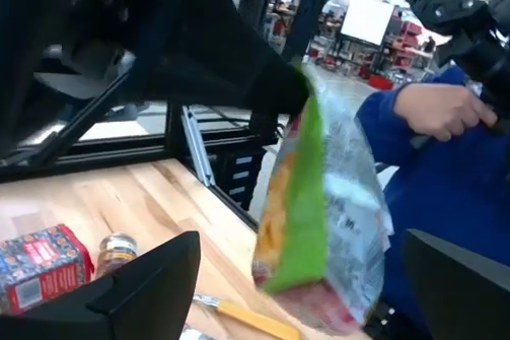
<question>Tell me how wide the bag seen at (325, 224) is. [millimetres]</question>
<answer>About 46 mm</answer>
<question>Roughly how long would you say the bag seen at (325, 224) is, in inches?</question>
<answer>About 3.0 in</answer>
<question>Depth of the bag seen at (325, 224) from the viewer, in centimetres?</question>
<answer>About 9.5 cm</answer>
